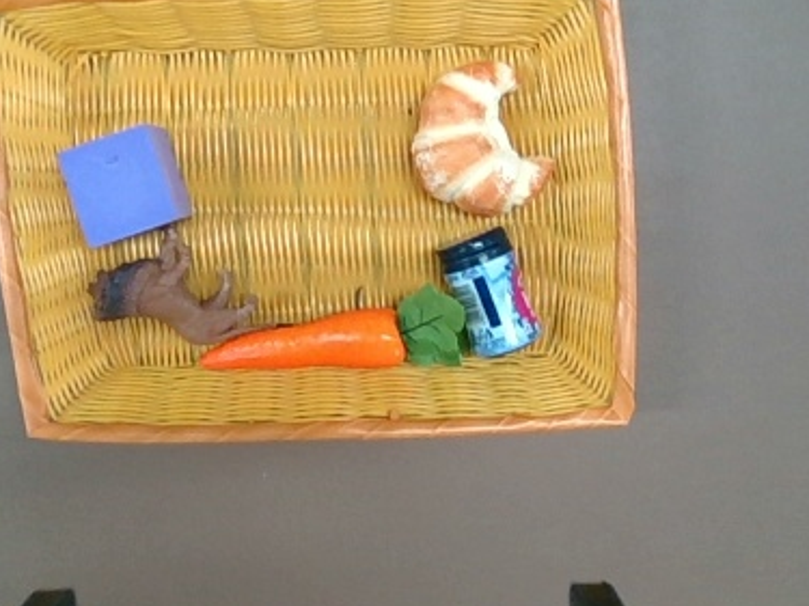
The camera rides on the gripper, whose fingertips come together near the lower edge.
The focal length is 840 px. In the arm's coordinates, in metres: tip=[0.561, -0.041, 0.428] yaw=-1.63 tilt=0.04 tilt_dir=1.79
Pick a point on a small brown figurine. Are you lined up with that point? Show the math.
Small brown figurine: at (149, 285)
Spot straight below the gripper: (386, 306)
Gap right in the picture ≈ -0.153 m
Gap up in the picture ≈ 0.019 m
Picture right, in the arm's axes = (cos(yaw), sin(yaw)) = (cos(-1.63), sin(-1.63)) = (-0.059, -0.998)
Picture up, in the arm's axes = (-sin(yaw), cos(yaw)) = (0.998, -0.059)
Move = gap right * picture right + gap up * picture up = -0.153 * (-0.059, -0.998) + 0.019 * (0.998, -0.059) = (0.028, 0.152) m
New position = tip + move = (0.561, -0.041) + (0.028, 0.152) = (0.589, 0.111) m
Length of the move = sqrt(0.028^2 + 0.152^2) = 0.155 m
Lined up (within 0.02 m)? 0.155 >= 0.02, so no
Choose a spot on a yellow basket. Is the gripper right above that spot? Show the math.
Yellow basket: at (283, 80)
Spot straight below the gripper: (386, 306)
Gap right in the picture ≈ -0.066 m
Gap up in the picture ≈ 0.151 m
Picture right, in the arm's axes = (cos(yaw), sin(yaw)) = (cos(-1.63), sin(-1.63)) = (-0.059, -0.998)
Picture up, in the arm's axes = (-sin(yaw), cos(yaw)) = (0.998, -0.059)
Move = gap right * picture right + gap up * picture up = -0.066 * (-0.059, -0.998) + 0.151 * (0.998, -0.059) = (0.155, 0.057) m
New position = tip + move = (0.561, -0.041) + (0.155, 0.057) = (0.716, 0.016) m
Length of the move = sqrt(0.155^2 + 0.057^2) = 0.165 m
Lined up (within 0.02 m)? 0.165 >= 0.02, so no
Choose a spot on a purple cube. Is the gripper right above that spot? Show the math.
Purple cube: at (126, 184)
Spot straight below the gripper: (386, 306)
Gap right in the picture ≈ -0.155 m
Gap up in the picture ≈ 0.085 m
Picture right, in the arm's axes = (cos(yaw), sin(yaw)) = (cos(-1.63), sin(-1.63)) = (-0.059, -0.998)
Picture up, in the arm's axes = (-sin(yaw), cos(yaw)) = (0.998, -0.059)
Move = gap right * picture right + gap up * picture up = -0.155 * (-0.059, -0.998) + 0.085 * (0.998, -0.059) = (0.094, 0.150) m
New position = tip + move = (0.561, -0.041) + (0.094, 0.150) = (0.655, 0.109) m
Length of the move = sqrt(0.094^2 + 0.150^2) = 0.177 m
Lined up (within 0.02 m)? 0.177 >= 0.02, so no
